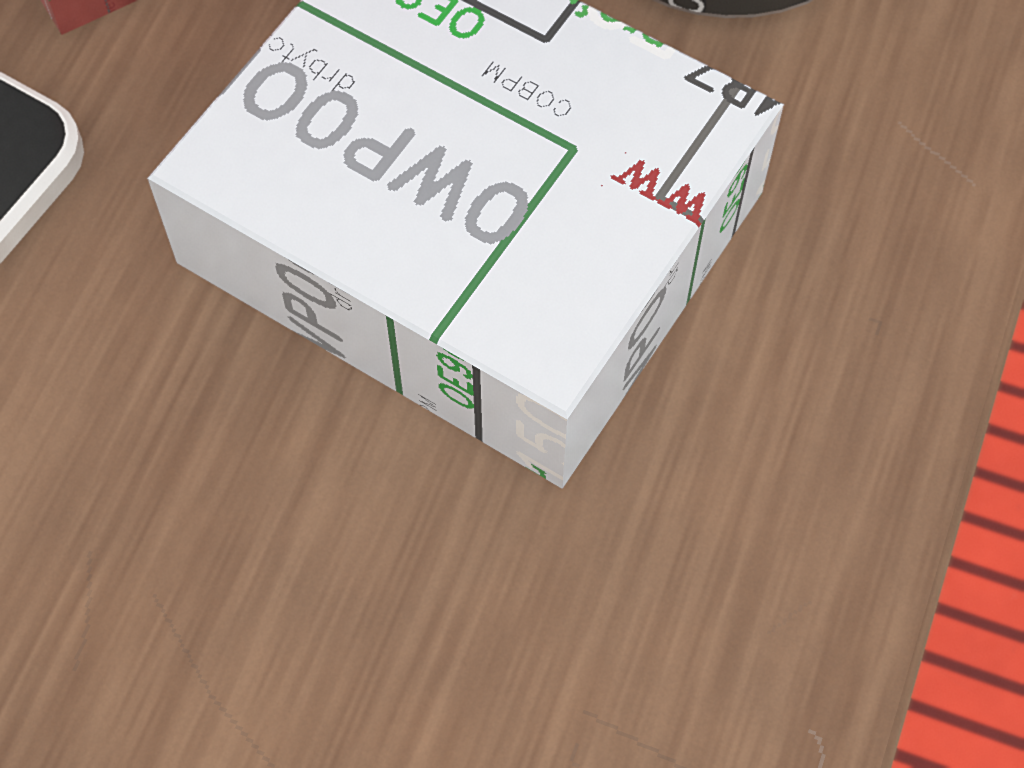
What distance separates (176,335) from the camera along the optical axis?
1.063 ft

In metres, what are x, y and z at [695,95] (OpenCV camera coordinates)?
(0.033, -0.052, 0.310)

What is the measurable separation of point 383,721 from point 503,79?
115 millimetres

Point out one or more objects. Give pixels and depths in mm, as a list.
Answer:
- box (472, 202): 300 mm

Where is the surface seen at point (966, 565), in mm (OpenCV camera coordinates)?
(275, 110, 1046)

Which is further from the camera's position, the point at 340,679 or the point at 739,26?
the point at 739,26

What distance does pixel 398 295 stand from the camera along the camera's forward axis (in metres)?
0.29

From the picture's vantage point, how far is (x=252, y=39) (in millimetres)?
354

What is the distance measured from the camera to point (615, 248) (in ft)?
0.97

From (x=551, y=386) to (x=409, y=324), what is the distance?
1.04 inches

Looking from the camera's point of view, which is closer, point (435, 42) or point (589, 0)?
point (435, 42)

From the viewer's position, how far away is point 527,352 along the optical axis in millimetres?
287

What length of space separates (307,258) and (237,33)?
0.08 m

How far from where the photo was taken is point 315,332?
31.7 cm

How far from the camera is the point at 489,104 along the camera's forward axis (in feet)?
1.01

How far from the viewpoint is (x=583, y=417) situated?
11.57 inches

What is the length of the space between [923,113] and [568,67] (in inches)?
3.14

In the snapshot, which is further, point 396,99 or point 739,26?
point 739,26
